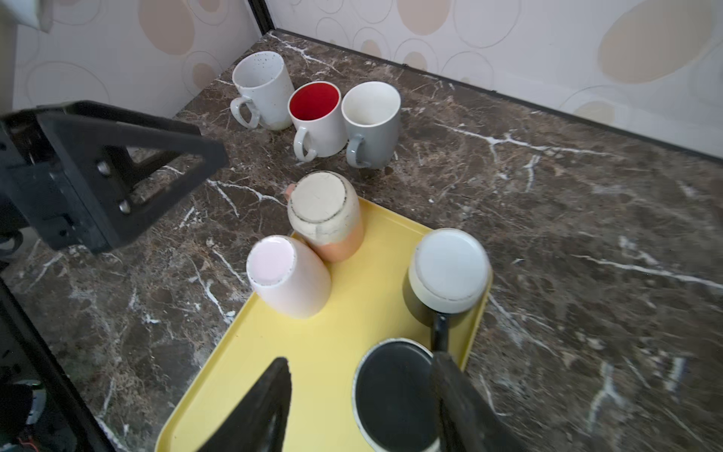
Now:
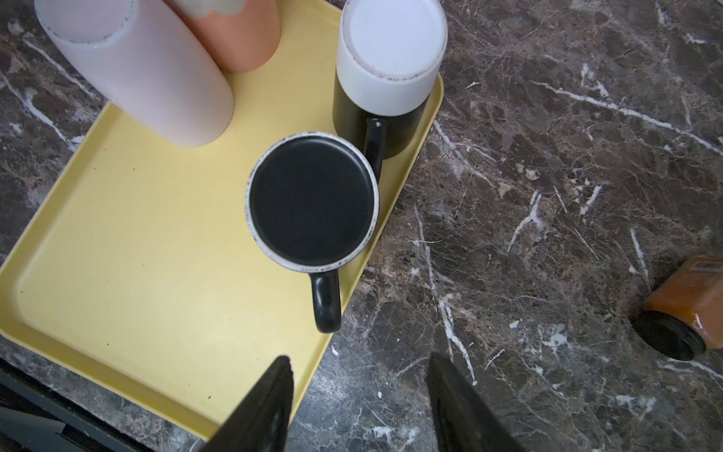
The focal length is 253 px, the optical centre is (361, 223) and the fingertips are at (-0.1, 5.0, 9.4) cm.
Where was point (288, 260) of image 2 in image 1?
[383, 449]
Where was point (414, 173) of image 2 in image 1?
[476, 341]
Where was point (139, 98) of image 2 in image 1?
[281, 300]
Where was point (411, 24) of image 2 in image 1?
[461, 260]
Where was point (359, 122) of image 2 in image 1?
[427, 311]
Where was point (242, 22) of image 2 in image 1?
[344, 243]
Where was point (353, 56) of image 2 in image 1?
[423, 284]
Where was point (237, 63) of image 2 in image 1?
[335, 259]
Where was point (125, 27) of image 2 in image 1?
[289, 274]
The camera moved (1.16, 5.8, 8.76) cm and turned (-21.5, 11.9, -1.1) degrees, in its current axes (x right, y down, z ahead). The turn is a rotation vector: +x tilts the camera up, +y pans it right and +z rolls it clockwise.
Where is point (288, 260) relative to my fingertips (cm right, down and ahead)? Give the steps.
Match in image 1: (383, 449)
Lens distortion: small, but non-square pixels can throw off triangulation
Depth ≈ 14.5 cm
Right of the camera = (x − centre x) × depth / focal length = (288 − 361) × 14.5 / 253 = -4.2 cm
Down from the camera = (y − centre y) × depth / focal length = (260 − 223) × 14.5 / 253 = 2.1 cm
Offset = (right, down, depth) − fingertips = (-4.2, 2.1, 14.5) − (-0.1, 5.0, 9.4) = (-4.1, -2.9, 5.1) cm
Between the fingers? no
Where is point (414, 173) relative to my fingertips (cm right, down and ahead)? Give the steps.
Match in image 1: (476, 341)
Lens distortion: small, but non-square pixels can throw off triangulation
Depth ≈ 25.9 cm
Right of the camera ≈ 5.5 cm
Down from the camera ≈ -4.8 cm
Offset = (right, down, depth) − fingertips = (5.5, -4.8, 25.9) − (-0.1, 5.0, 9.4) = (5.6, -9.8, 16.5) cm
Between the fingers? no
